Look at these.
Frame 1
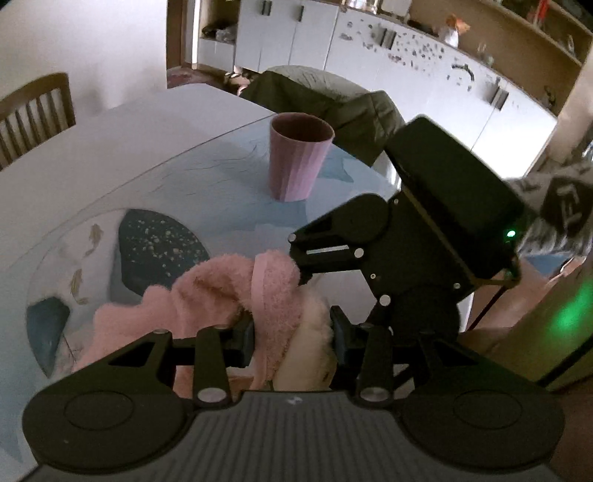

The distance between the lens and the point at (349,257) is 0.192 m.
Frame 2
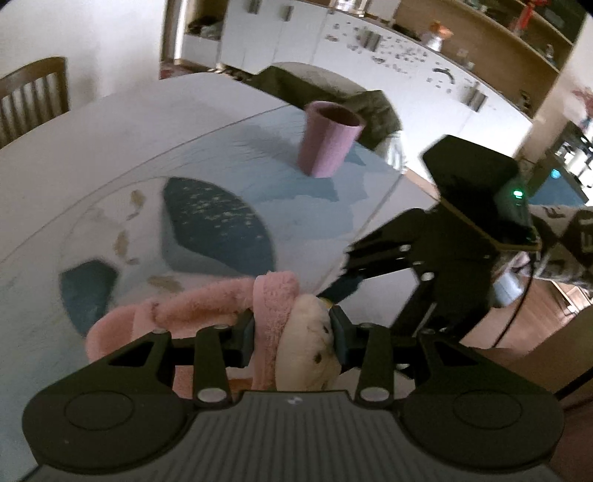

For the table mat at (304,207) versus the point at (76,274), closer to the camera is the point at (76,274).
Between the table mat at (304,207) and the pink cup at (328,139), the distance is 0.101 m.
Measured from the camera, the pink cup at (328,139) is 0.358 m away.
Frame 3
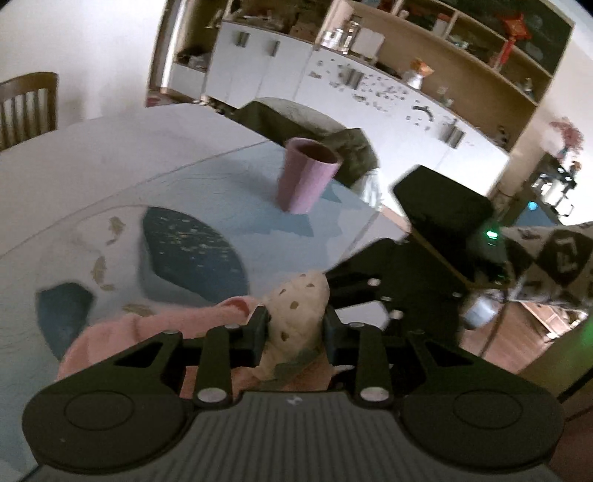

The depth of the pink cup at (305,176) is 0.381 m.
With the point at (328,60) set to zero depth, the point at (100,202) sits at -1.397 m.
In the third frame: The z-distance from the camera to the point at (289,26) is 1.880 m.
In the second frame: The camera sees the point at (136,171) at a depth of 0.335 m.
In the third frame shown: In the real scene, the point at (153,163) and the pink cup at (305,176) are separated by 0.258 m, point to point.
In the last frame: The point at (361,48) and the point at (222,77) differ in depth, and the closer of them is the point at (361,48).
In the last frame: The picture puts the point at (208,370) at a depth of 0.071 m.
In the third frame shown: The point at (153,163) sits 0.411 m from the camera.
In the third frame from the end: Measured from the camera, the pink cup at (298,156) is 0.308 m away.
